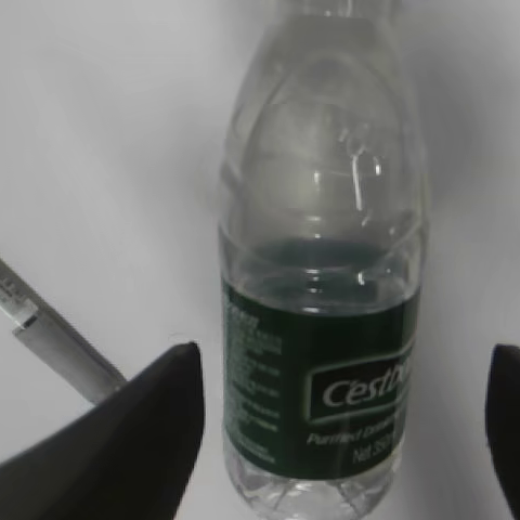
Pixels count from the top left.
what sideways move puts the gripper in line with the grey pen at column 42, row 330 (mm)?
Approximately 106 mm left.
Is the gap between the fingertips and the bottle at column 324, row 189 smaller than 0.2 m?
Yes
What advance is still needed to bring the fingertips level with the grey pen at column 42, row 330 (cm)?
7 cm along the approach axis.
